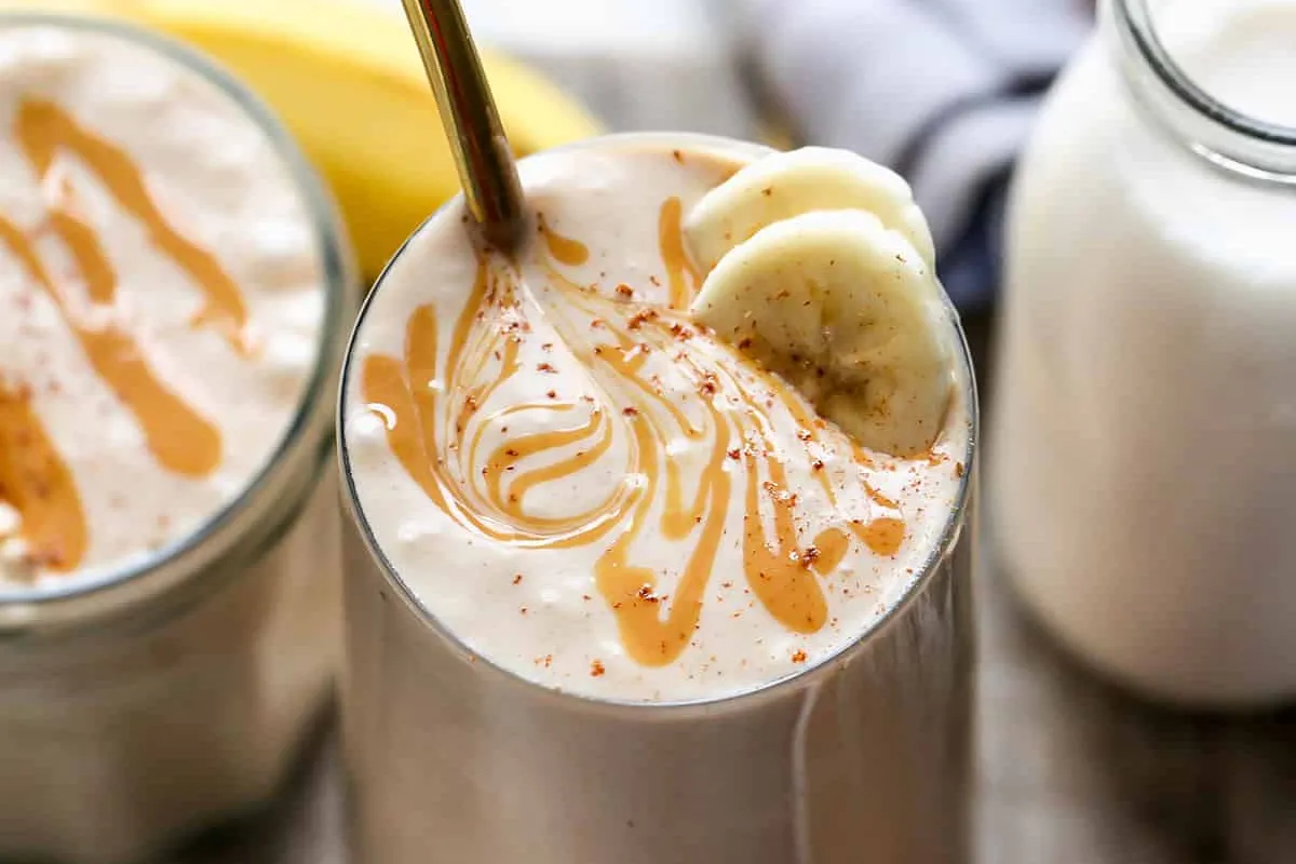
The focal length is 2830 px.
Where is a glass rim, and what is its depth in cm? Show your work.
Location: (699, 702)
Endpoints: (336, 433), (958, 541)
Apparent span = √((958 − 336)² + (541 − 433)²) = 631 px
Actual span ≈ 7.7 cm
Distance = focal length × actual span / apparent span = 2830 × 7.7 / 631 = 34.5 cm
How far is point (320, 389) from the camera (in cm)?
45.3
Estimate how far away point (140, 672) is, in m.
0.451
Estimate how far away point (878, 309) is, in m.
0.360
